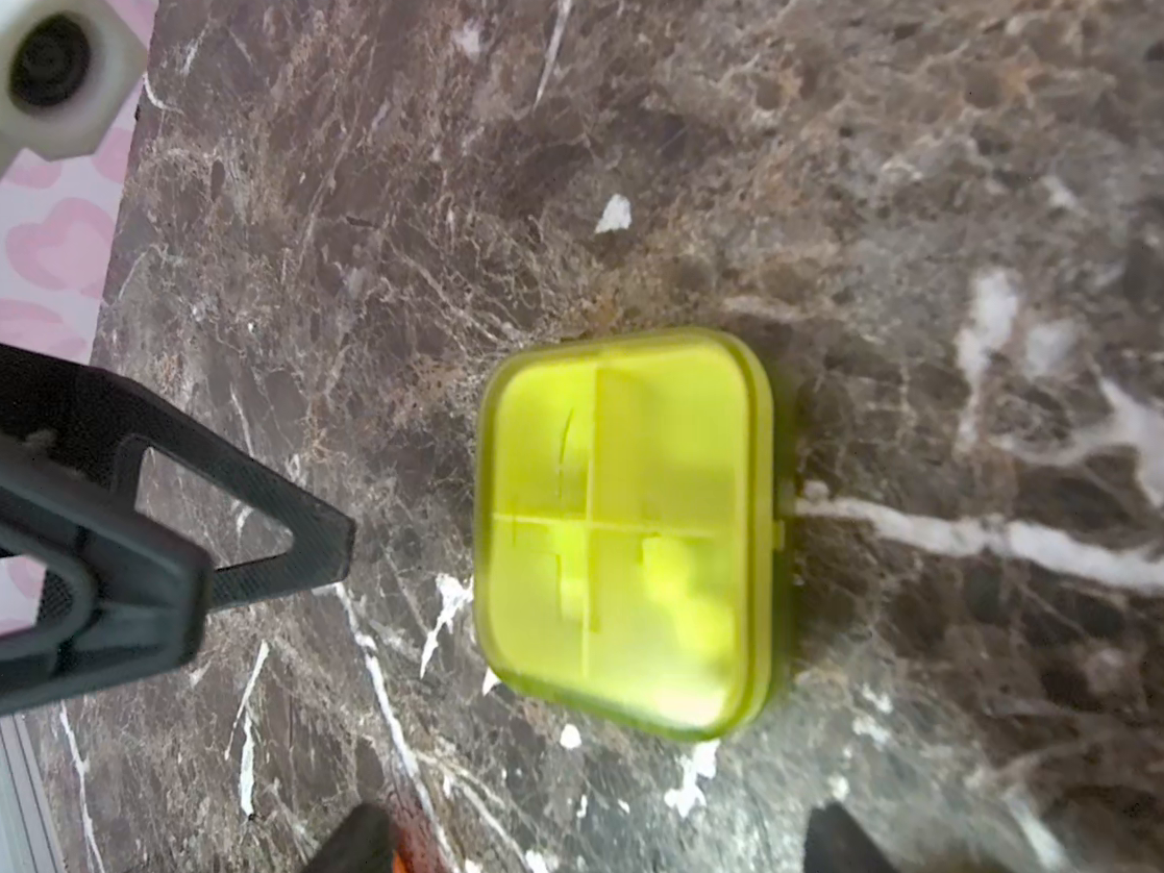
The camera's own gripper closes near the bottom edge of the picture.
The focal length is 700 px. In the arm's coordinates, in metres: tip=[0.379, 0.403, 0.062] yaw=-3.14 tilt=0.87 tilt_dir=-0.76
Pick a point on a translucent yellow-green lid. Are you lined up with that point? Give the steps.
Translucent yellow-green lid: at (628, 525)
Where the gripper would land if lowered vertically: (767, 749)
Gap right in the image ≈ -0.017 m
Gap up in the image ≈ 0.040 m
Image right, in the arm's axes = (cos(yaw), sin(yaw)) = (cos(-3.14), sin(-3.14)) = (-1.000, -0.002)
Image up, in the arm's axes = (-sin(yaw), cos(yaw)) = (0.002, -1.000)
Move = gap right * image right + gap up * image up = -0.017 * (-1.000, -0.002) + 0.040 * (0.002, -1.000) = (0.017, -0.040) m
Goal = tip + move = (0.379, 0.403) + (0.017, -0.040) = (0.396, 0.363) m
Length of the move = sqrt(0.017^2 + (-0.040)^2) = 0.043 m
Lined up (within 0.02 m)? 0.043 >= 0.02, so no
